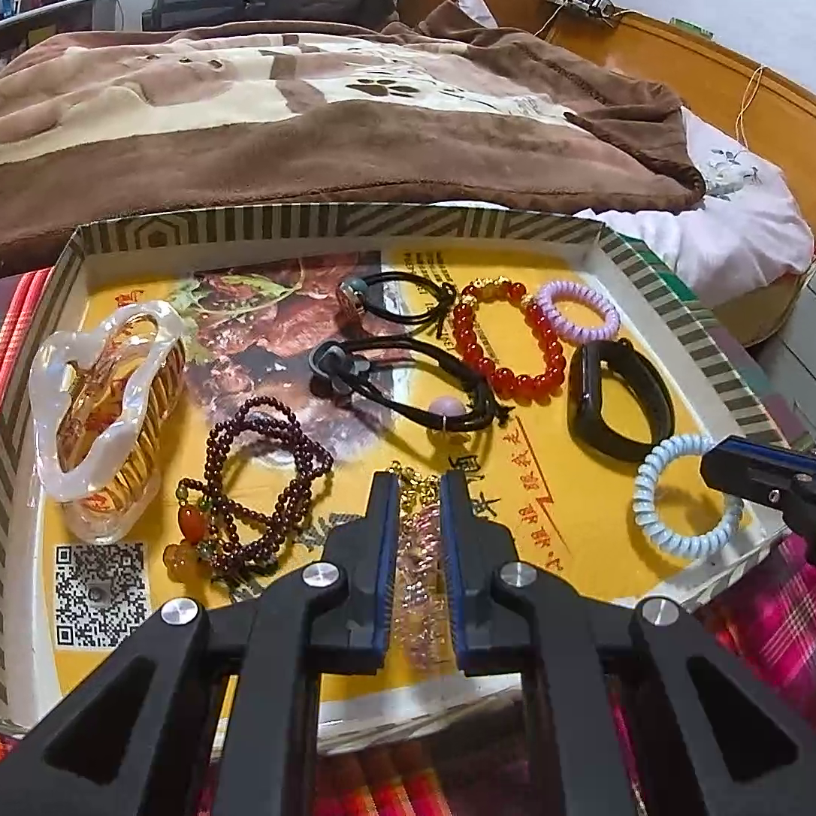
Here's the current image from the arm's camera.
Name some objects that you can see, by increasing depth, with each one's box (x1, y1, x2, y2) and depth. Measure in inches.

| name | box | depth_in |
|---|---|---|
| red bead bracelet | [163, 396, 334, 585] | 5.3 |
| light blue coil hair tie | [633, 434, 744, 561] | 5.9 |
| black hair tie | [309, 335, 512, 432] | 7.2 |
| red bead bracelet | [452, 277, 567, 401] | 8.1 |
| black hair tie | [336, 270, 457, 337] | 8.5 |
| purple coil hair tie | [535, 280, 621, 345] | 10.0 |

